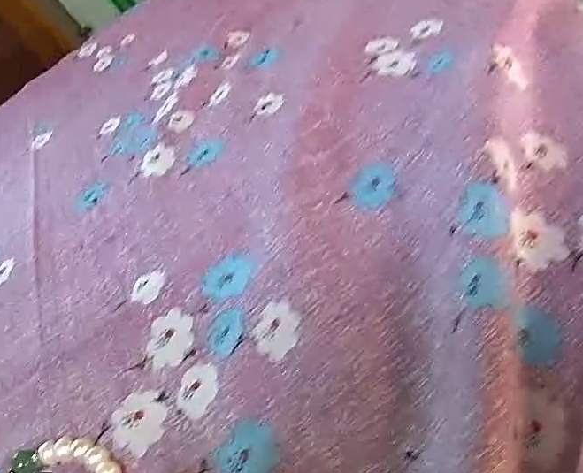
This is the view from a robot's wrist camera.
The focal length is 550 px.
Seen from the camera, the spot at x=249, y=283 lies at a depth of 21.1 cm.
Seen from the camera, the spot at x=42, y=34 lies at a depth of 67.0 cm.
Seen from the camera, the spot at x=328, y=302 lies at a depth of 18.7 cm.
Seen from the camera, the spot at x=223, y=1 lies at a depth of 46.0 cm.
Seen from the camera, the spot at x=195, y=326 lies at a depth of 20.7 cm.
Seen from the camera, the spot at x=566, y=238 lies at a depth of 17.1 cm.
